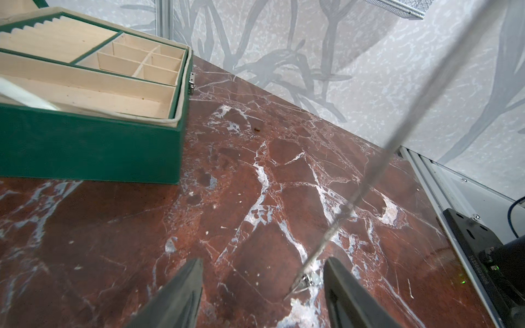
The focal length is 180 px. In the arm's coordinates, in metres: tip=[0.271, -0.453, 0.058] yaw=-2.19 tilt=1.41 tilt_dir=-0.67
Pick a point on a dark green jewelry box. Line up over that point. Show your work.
Dark green jewelry box: at (113, 133)
Where the gripper would land: (239, 304)
Offset right in the picture ≈ -0.113 m
Offset up in the picture ≈ 0.073 m
Picture right, in the arm's axes = (cos(yaw), sin(yaw)) = (cos(-2.19), sin(-2.19)) = (-0.580, -0.814)
Picture up, in the arm's axes = (-sin(yaw), cos(yaw)) = (0.814, -0.580)
Move = offset right × picture right + offset up × picture up = -0.113 × (-0.580, -0.814) + 0.073 × (0.814, -0.580) = (0.125, 0.050) m
Target = tip + move = (0.271, -0.453) + (0.125, 0.050) = (0.396, -0.403) m
Length of the move = √(0.125² + 0.050²) = 0.135 m
Lined up already (within 0.02 m)? 0.135 ≥ 0.02, so no
